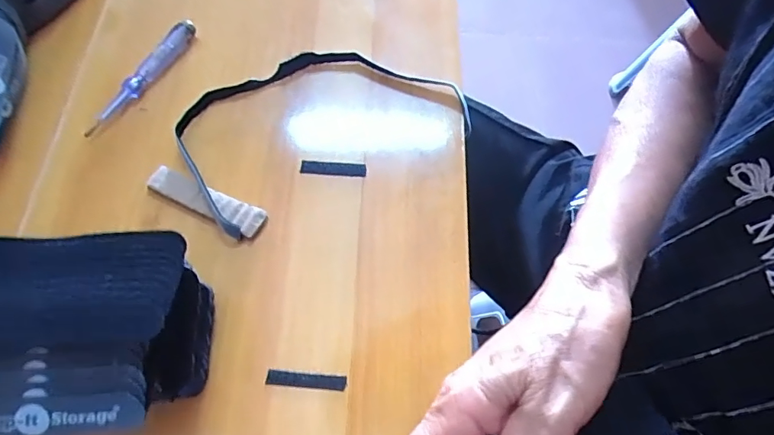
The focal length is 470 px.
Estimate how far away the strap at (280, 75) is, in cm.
35.4
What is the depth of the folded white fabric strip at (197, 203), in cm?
32.5
